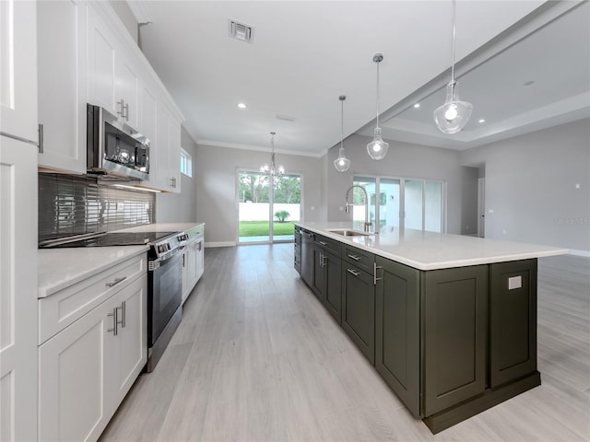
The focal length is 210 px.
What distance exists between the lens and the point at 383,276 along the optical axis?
1339mm

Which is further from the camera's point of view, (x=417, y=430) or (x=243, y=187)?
(x=243, y=187)

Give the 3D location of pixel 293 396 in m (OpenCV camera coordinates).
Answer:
(-0.01, 1.09, 1.33)

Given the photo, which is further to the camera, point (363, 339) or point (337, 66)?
point (337, 66)

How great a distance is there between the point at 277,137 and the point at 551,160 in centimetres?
719

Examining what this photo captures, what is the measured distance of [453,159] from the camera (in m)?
7.64

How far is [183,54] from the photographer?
2.59 metres

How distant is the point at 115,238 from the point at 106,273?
35.1 inches

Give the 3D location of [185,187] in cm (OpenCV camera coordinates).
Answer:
(-254, -78, 496)

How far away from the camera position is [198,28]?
7.22 feet

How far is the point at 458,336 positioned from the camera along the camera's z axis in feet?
3.76

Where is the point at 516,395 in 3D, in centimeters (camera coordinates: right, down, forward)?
(137, 108, 132)

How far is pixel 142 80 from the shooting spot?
198 cm

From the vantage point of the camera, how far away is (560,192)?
5422mm

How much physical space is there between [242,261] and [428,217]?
689 cm

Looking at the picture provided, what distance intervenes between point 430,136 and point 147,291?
7523 millimetres

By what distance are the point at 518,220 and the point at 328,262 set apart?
24.1 feet

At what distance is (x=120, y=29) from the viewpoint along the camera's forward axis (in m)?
1.58

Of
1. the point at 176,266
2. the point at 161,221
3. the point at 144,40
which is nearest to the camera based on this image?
the point at 176,266

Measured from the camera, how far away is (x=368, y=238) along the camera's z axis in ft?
6.24

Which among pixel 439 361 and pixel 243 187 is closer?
pixel 439 361

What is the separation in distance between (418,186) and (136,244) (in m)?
8.13

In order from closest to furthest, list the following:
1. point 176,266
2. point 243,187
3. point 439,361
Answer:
point 439,361 < point 176,266 < point 243,187
